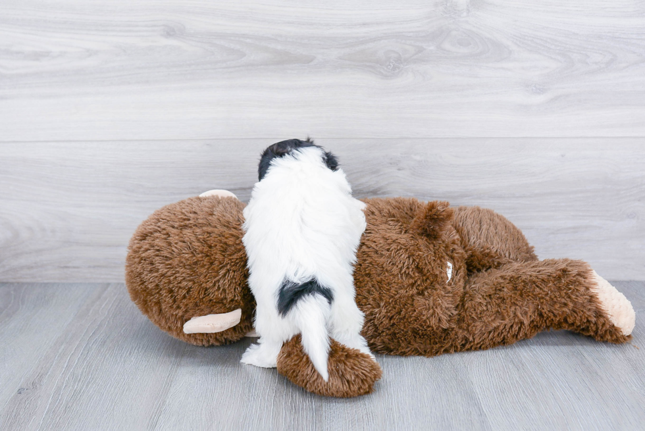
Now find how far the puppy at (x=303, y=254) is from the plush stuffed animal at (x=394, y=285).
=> Approximately 136mm.
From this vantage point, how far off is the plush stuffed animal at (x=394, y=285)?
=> Approximately 829mm.
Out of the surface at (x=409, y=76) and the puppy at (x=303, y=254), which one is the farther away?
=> The surface at (x=409, y=76).
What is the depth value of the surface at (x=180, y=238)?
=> Approximately 835mm.
